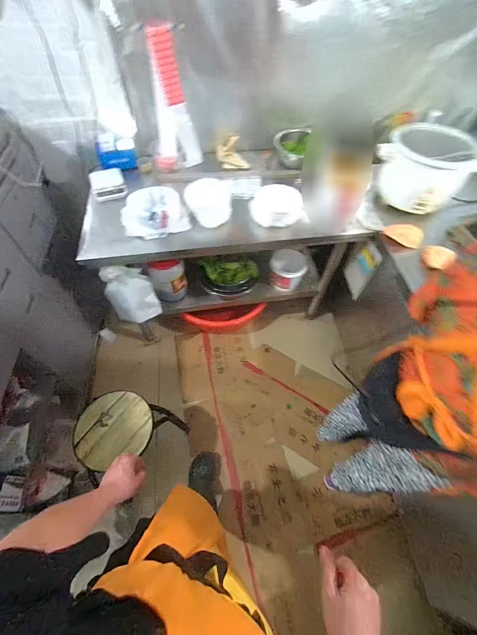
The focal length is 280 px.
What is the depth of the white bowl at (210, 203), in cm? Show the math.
Endpoints: (207, 177), (207, 228)
Physical size ≈ 21.5 cm
Size in the image = 228 − 177 = 51 px
Distance from the camera = focal length × physical size ÷ size in the image = 280 × 21.5 ÷ 51 = 118.0 cm
